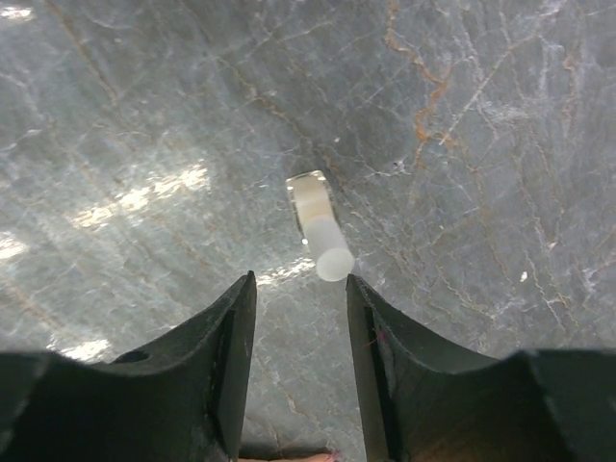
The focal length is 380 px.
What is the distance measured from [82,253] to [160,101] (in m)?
0.09

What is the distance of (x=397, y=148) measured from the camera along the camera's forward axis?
201 mm

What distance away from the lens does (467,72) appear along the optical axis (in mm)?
188

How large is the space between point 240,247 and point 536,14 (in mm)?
190

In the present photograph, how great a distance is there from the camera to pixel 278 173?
7.78 inches

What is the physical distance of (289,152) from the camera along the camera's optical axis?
19.3 centimetres

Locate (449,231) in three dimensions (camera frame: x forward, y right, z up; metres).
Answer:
(0.231, 0.088, 0.000)

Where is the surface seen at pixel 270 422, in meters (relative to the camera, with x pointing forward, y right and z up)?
(0.289, -0.027, -0.147)

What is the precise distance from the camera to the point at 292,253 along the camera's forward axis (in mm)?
221

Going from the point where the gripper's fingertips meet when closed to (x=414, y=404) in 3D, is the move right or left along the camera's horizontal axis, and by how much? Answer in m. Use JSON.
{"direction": "right", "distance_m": 0.019}

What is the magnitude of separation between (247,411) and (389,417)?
232 mm

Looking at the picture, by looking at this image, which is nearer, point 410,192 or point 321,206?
point 321,206

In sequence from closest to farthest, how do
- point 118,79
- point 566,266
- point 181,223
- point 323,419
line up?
point 118,79, point 181,223, point 566,266, point 323,419

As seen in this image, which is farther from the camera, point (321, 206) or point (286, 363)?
point (286, 363)

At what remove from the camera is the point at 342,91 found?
183mm

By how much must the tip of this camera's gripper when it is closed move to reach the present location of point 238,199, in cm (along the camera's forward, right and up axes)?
(5.1, -3.4, 3.8)

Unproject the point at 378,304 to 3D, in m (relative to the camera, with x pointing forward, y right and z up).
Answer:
(0.111, 0.021, -0.021)

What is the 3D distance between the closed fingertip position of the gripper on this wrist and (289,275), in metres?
0.08

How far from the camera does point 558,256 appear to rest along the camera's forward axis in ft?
0.84

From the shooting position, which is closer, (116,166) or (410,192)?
(116,166)

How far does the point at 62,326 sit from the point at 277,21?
206mm

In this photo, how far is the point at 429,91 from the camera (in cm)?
18.9

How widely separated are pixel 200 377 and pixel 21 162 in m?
0.17

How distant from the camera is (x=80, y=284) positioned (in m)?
0.21

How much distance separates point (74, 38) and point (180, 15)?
0.148 ft

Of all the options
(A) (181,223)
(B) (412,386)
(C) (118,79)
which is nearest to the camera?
(B) (412,386)

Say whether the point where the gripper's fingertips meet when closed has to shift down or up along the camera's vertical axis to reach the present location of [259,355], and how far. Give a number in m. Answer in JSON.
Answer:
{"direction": "down", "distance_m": 0.063}
